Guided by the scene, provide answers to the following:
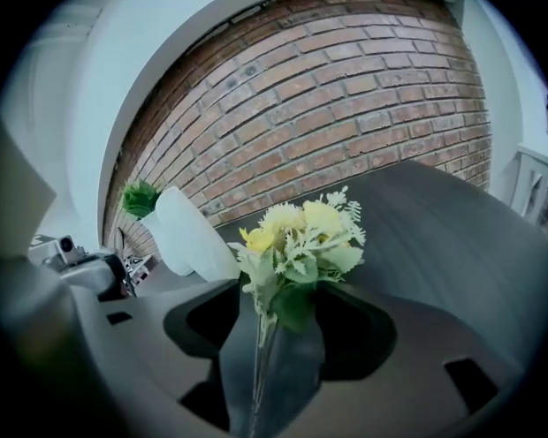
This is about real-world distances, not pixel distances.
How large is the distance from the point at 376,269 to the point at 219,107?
57.6 centimetres

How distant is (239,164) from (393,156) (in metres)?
0.524

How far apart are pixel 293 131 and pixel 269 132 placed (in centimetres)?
7.7

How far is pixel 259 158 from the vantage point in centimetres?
41.9

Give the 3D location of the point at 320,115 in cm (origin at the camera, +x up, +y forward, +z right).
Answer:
(30.3, 31.7, 13.5)

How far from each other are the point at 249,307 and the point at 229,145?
467 millimetres

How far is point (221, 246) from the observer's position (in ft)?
0.750

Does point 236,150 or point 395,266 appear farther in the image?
point 236,150

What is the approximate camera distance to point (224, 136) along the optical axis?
396mm

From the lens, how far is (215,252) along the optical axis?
21.9 cm

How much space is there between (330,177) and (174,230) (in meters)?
0.439

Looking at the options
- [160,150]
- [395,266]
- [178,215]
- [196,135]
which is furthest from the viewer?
[160,150]

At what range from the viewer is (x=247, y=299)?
200 mm

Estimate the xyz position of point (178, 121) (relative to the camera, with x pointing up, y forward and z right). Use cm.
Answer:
(37.9, 38.0, -37.4)

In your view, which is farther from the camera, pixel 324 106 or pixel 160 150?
pixel 160 150

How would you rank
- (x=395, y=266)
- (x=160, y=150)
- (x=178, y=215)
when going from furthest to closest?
(x=160, y=150) > (x=178, y=215) > (x=395, y=266)

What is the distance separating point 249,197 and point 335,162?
326mm

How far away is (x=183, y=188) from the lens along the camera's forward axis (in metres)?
0.537

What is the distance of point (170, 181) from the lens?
530 mm

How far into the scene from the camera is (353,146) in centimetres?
34.1

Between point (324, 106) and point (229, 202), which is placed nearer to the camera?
point (324, 106)

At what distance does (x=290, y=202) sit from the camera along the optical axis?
1.480ft

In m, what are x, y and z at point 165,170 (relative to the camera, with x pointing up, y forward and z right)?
(0.225, 0.505, -0.509)
